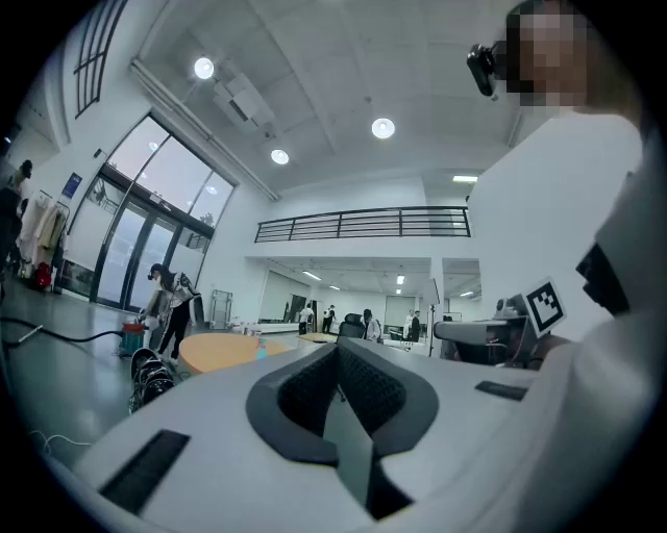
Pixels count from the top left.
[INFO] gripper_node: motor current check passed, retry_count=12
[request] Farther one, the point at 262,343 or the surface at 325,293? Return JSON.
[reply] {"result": "surface at 325,293"}
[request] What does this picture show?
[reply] It shows a fisheye view from a gripper in a bright, high-ceilinged indoor space with several people, glass doors and a round table.
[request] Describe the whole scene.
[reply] A wide-angle camera looks out over a gripper into a large white room with a high ceiling, round ceiling lights and a black railing on an upper level. On the left, a person in a cap bends forward near tall glass doors, beside a round wooden-topped table. More people stand in the background, and a person with a blurred face is close to the camera at the upper right.
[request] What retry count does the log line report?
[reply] 12
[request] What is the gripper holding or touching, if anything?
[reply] Nothing that can be seen.
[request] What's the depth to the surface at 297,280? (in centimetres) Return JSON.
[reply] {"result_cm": 760}
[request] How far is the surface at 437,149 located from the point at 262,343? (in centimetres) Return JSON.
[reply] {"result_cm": 562}
